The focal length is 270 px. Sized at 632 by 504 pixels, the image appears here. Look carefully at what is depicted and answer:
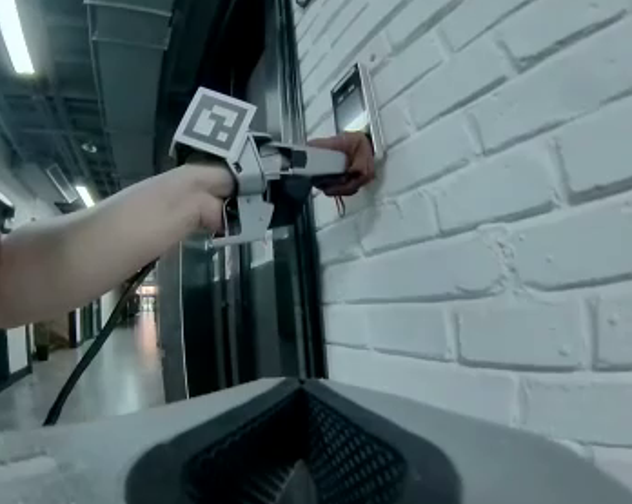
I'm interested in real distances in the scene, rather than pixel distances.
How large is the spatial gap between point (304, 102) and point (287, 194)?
29.3 cm

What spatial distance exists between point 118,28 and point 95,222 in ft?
7.38

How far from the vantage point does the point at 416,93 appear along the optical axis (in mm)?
288

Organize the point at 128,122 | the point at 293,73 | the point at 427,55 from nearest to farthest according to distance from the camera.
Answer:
the point at 427,55 < the point at 293,73 < the point at 128,122

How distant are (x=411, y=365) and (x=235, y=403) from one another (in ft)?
0.86

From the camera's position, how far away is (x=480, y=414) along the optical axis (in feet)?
0.74

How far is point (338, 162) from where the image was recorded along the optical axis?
309 millimetres

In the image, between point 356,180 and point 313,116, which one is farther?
point 313,116

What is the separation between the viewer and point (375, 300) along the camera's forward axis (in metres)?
0.35

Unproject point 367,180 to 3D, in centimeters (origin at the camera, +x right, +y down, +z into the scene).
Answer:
(6.3, -8.6, 32.1)

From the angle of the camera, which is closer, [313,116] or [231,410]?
[231,410]

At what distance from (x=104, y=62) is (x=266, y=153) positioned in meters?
2.50

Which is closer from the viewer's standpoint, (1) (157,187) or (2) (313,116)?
(1) (157,187)

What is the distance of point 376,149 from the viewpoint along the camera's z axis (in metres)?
0.31

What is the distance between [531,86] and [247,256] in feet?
4.25

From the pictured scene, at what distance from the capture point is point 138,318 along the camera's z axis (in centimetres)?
325.2

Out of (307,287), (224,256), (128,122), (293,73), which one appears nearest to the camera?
(307,287)

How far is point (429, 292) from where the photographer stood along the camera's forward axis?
284 mm

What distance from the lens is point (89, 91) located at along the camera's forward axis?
2.12 m

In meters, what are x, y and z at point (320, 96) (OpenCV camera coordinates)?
(0.010, -0.285, 0.460)

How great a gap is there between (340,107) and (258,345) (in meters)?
1.11

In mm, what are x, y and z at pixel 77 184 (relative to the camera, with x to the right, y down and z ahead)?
(-3893, -1080, 3508)

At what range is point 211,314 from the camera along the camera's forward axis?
6.678 ft
